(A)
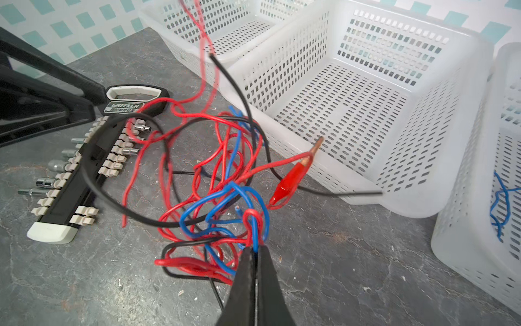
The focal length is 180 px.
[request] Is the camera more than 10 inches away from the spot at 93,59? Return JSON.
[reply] {"estimate": true}
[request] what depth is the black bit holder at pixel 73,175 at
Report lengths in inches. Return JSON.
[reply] {"estimate_in": 10.8}
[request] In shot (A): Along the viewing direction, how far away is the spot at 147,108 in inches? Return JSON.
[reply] {"estimate_in": 13.4}
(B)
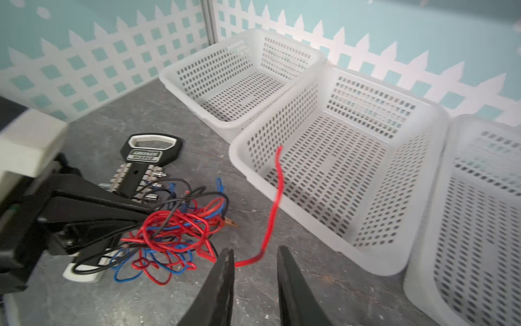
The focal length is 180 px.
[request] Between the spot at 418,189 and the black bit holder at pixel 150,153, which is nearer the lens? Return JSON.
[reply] {"estimate": "spot at 418,189"}
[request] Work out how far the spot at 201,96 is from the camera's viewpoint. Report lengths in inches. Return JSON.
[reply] {"estimate_in": 20.4}
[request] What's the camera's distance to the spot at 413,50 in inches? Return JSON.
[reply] {"estimate_in": 15.0}
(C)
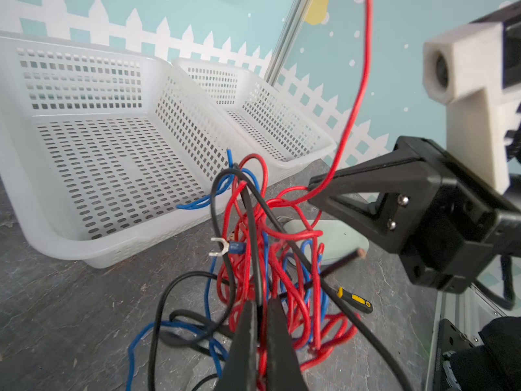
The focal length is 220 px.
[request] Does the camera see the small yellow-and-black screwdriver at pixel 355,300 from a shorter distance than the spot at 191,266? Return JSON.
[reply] {"estimate": false}
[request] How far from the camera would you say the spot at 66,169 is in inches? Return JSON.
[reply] {"estimate_in": 11.9}
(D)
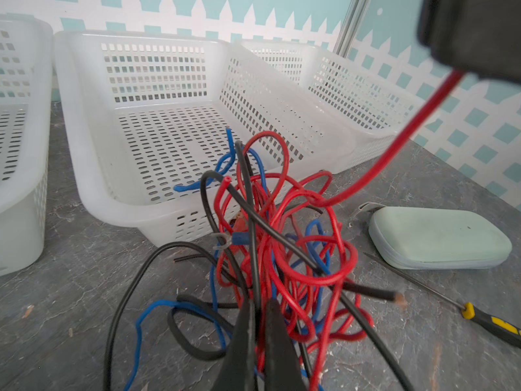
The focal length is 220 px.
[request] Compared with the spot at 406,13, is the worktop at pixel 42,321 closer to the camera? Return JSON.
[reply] {"estimate": true}
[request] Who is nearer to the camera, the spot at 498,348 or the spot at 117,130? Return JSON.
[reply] {"estimate": "spot at 498,348"}
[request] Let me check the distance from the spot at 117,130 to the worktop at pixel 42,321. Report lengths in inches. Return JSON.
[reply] {"estimate_in": 9.5}
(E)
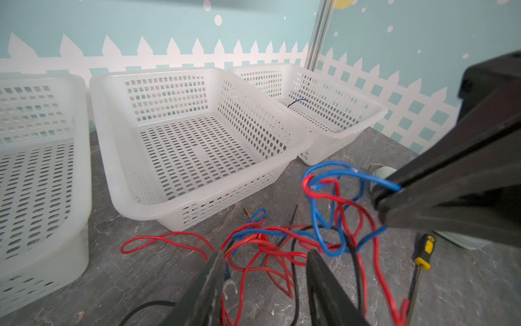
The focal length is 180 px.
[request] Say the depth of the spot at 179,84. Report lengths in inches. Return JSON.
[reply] {"estimate_in": 16.7}
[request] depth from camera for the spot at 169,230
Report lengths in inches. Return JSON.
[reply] {"estimate_in": 10.0}
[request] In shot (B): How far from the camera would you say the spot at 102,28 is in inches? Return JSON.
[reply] {"estimate_in": 20.0}
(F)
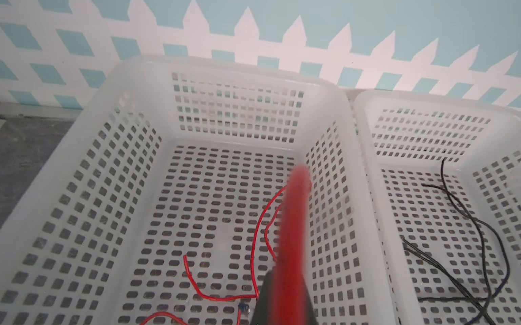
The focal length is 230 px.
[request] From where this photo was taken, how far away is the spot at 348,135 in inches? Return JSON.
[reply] {"estimate_in": 9.2}
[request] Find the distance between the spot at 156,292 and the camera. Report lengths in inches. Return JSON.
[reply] {"estimate_in": 9.5}
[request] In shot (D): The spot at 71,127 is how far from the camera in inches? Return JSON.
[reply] {"estimate_in": 6.4}
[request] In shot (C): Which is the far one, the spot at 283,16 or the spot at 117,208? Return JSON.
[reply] {"estimate": "spot at 283,16"}
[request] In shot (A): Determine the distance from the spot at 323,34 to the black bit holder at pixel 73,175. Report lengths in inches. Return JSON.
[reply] {"estimate_in": 19.3}
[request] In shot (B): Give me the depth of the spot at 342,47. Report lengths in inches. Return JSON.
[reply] {"estimate_in": 18.4}
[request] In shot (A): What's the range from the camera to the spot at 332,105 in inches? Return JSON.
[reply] {"estimate_in": 13.7}
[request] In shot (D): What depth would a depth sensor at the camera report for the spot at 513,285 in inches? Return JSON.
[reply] {"estimate_in": 11.9}
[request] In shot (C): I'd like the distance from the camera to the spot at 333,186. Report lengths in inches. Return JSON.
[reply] {"estimate_in": 6.5}
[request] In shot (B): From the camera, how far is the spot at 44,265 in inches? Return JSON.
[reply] {"estimate_in": 11.6}
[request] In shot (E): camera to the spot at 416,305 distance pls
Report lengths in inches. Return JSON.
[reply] {"estimate_in": 9.2}
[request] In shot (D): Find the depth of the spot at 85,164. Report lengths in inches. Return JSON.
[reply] {"estimate_in": 5.6}
